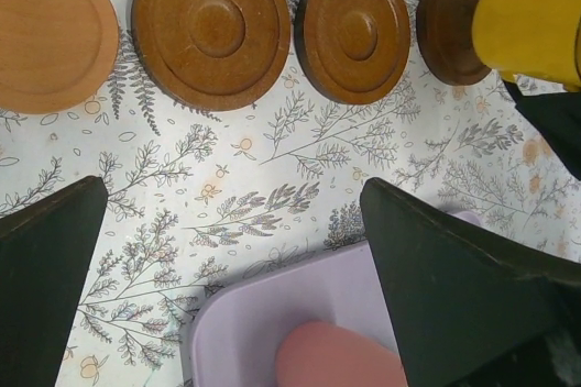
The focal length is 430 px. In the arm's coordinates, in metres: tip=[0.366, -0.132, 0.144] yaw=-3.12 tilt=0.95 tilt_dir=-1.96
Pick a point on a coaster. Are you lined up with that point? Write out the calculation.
Coaster: at (211, 22)
Going straight down, the gripper lands at: (133, 156)
Offset right in the image ≈ 0.050 m
Offset up in the image ≈ 0.086 m
Image right, in the arm's axes = (cos(yaw), sin(yaw)) = (cos(-3.12), sin(-3.12)) = (-1.000, -0.022)
Image up, in the arm's axes = (-sin(yaw), cos(yaw)) = (0.022, -1.000)
Move = offset right × image right + offset up × image up = 0.050 × (-1.000, -0.022) + 0.086 × (0.022, -1.000) = (-0.048, -0.087) m
Goal = tip + move = (0.366, -0.132) + (-0.048, -0.087) = (0.318, -0.219) m
Distance to move = √((-0.048)² + (-0.087)²) = 0.099 m
Lined up (within 0.02 m)? 0.099 ≥ 0.02, so no
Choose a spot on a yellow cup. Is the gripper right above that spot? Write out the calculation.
Yellow cup: at (532, 24)
Going straight down, the gripper lands at: (133, 156)
Offset right in the image ≈ 0.259 m
Offset up in the image ≈ 0.090 m
Image right, in the arm's axes = (cos(yaw), sin(yaw)) = (cos(-3.12), sin(-3.12)) = (-1.000, -0.022)
Image up, in the arm's axes = (-sin(yaw), cos(yaw)) = (0.022, -1.000)
Move = offset right × image right + offset up × image up = 0.259 × (-1.000, -0.022) + 0.090 × (0.022, -1.000) = (-0.257, -0.096) m
Goal = tip + move = (0.366, -0.132) + (-0.257, -0.096) = (0.109, -0.228) m
Distance to move = √((-0.257)² + (-0.096)²) = 0.274 m
Lined up (within 0.02 m)? 0.274 ≥ 0.02, so no
